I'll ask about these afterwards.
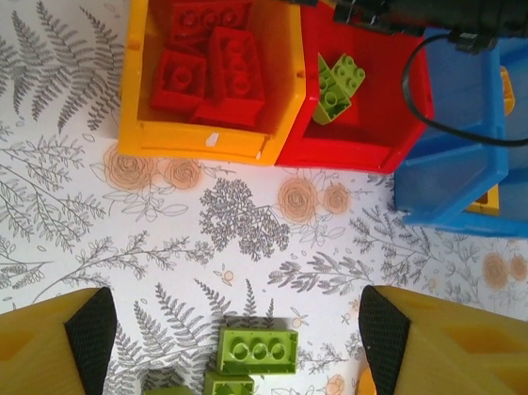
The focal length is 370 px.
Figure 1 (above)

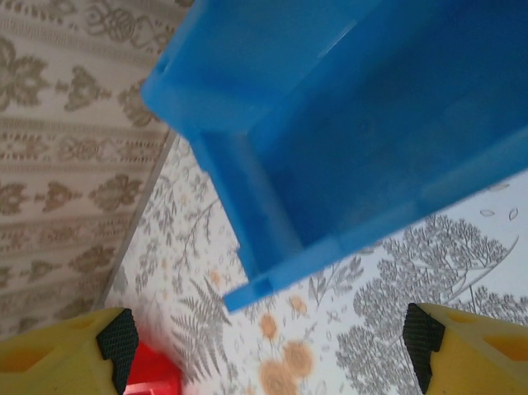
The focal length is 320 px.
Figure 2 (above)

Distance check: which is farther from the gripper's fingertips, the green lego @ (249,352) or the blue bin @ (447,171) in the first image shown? blue bin
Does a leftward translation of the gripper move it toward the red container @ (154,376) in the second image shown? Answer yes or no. yes
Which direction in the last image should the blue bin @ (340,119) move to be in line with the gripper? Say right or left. left
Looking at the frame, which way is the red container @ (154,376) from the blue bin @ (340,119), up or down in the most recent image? down
